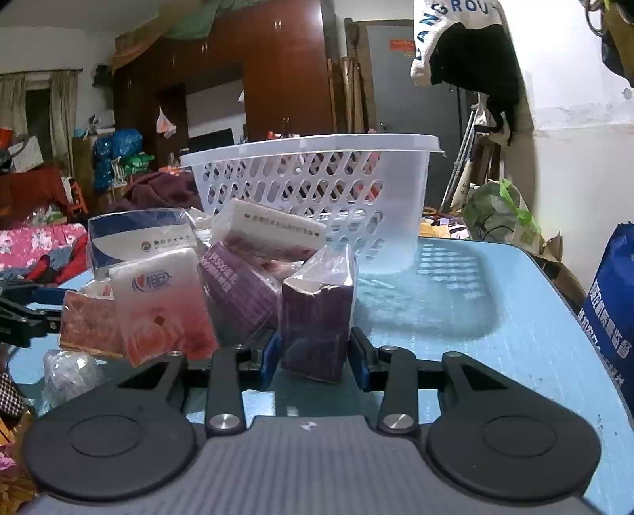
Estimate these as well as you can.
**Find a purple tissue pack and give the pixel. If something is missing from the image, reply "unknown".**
(317,317)

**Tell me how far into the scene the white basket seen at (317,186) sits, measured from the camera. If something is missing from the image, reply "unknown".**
0.261 m

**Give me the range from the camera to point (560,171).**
0.667 m

